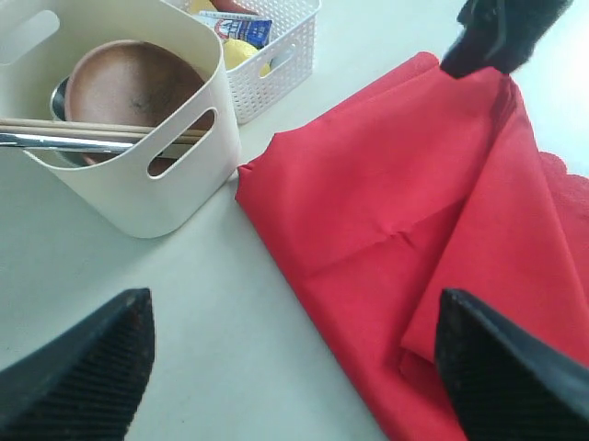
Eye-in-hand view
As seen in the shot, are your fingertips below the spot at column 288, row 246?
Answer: yes
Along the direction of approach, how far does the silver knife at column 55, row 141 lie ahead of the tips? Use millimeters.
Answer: approx. 237 mm
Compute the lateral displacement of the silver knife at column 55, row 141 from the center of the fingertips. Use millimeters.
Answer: left by 180 mm
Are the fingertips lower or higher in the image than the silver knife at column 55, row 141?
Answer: lower
